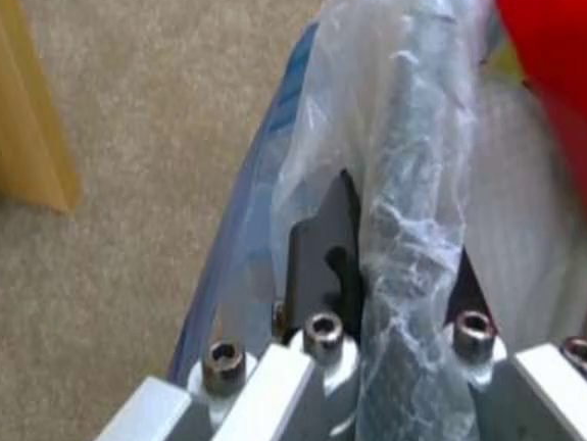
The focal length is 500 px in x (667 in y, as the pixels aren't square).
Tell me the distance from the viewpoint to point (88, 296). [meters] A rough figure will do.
0.51 m.
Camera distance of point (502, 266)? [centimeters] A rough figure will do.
13 cm.
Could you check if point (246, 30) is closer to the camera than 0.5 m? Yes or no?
No.
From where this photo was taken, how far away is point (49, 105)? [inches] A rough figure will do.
19 in.
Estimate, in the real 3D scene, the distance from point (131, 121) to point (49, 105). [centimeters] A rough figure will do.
14 cm.
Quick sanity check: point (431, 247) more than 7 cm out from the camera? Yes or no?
Yes.
